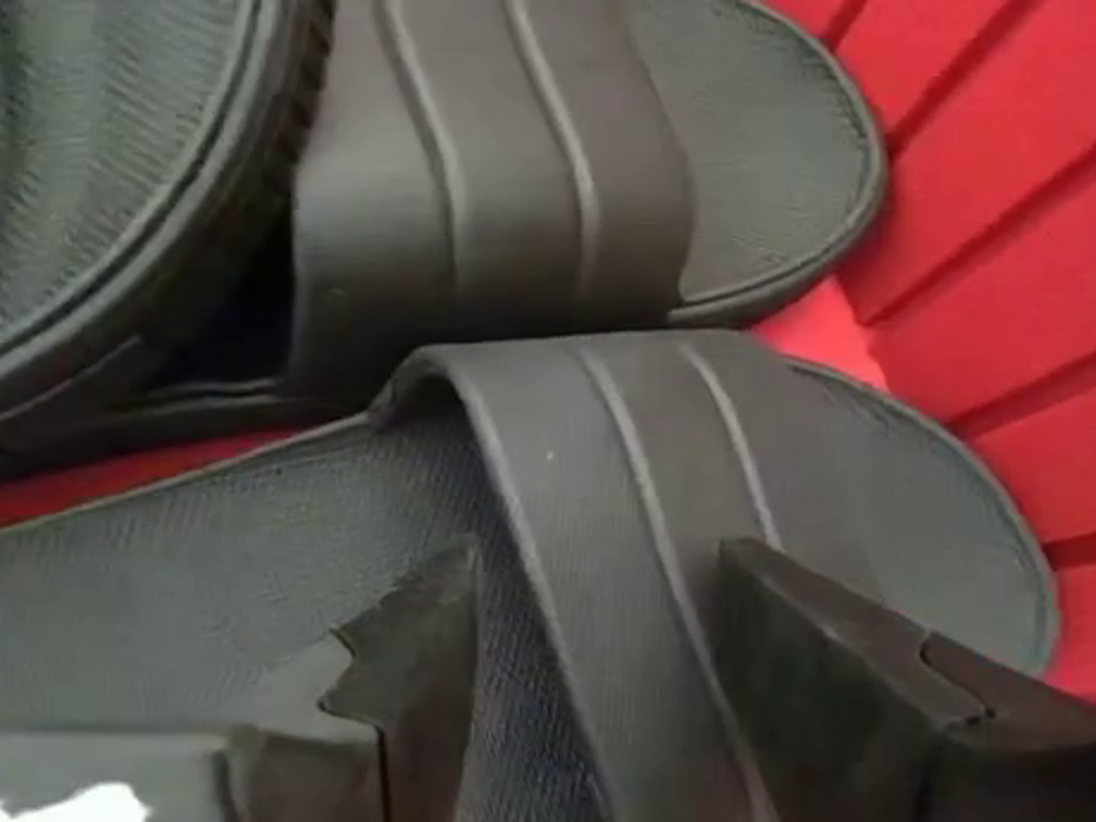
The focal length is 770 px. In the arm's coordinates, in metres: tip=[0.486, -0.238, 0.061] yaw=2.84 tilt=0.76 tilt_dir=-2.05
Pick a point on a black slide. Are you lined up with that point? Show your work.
Black slide: at (570, 461)
Spot straight below the gripper: (597, 563)
Offset right in the image ≈ -0.005 m
Offset up in the image ≈ 0.013 m
Image right, in the arm's axes = (cos(yaw), sin(yaw)) = (cos(2.84), sin(2.84)) = (-0.955, 0.297)
Image up, in the arm's axes = (-sin(yaw), cos(yaw)) = (-0.297, -0.955)
Move = offset right * image right + offset up * image up = -0.005 * (-0.955, 0.297) + 0.013 * (-0.297, -0.955) = (0.001, -0.014) m
Target = tip + move = (0.486, -0.238) + (0.001, -0.014) = (0.487, -0.252) m
Length of the move = sqrt(0.001^2 + (-0.014)^2) = 0.014 m
Lined up (within 0.02 m)? 0.014 < 0.02, so yes
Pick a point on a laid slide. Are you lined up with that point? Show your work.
Laid slide: at (596, 163)
Spot straight below the gripper: (597, 563)
Offset right in the image ≈ 0.003 m
Offset up in the image ≈ 0.074 m
Image right, in the arm's axes = (cos(yaw), sin(yaw)) = (cos(2.84), sin(2.84)) = (-0.955, 0.297)
Image up, in the arm's axes = (-sin(yaw), cos(yaw)) = (-0.297, -0.955)
Move = offset right * image right + offset up * image up = 0.003 * (-0.955, 0.297) + 0.074 * (-0.297, -0.955) = (-0.025, -0.070) m
Target = tip + move = (0.486, -0.238) + (-0.025, -0.070) = (0.461, -0.308) m
Length of the move = sqrt((-0.025)^2 + (-0.070)^2) = 0.074 m
Lined up (within 0.02 m)? 0.074 >= 0.02, so no
